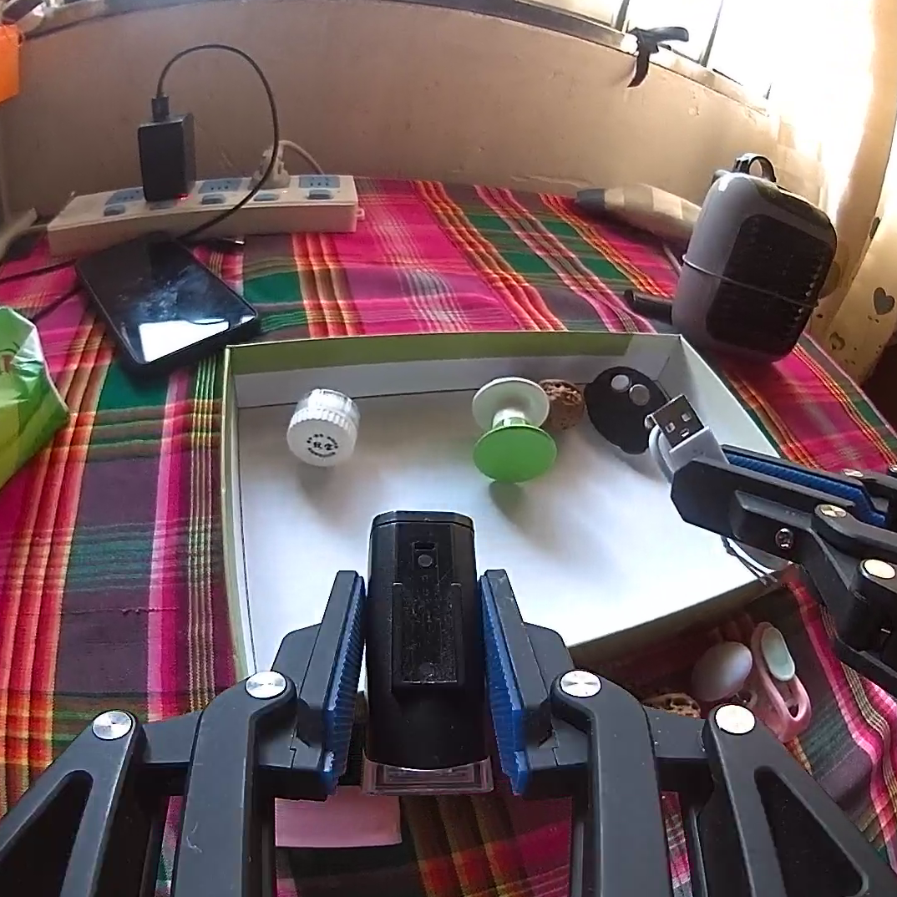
In the OpenGL convention, where the camera looks down the negative z axis, which object has the more negative z value, the white power strip near (316, 201) or the white ribbed cap near (325, 424)?
=> the white power strip
After a horizontal flip of the picture, would the dark phone near (167, 311) sit further to the right or left than the white power strip near (316, 201)?
=> right
If I drag the white power strip near (316, 201) straight toward the dark phone near (167, 311), which way does it move in the image, right or left?
=> left
If the gripper always grabs whichever remaining object is closest to the camera, would it grab the white power strip near (316, 201) later than the white ribbed cap near (325, 424)?
=> yes
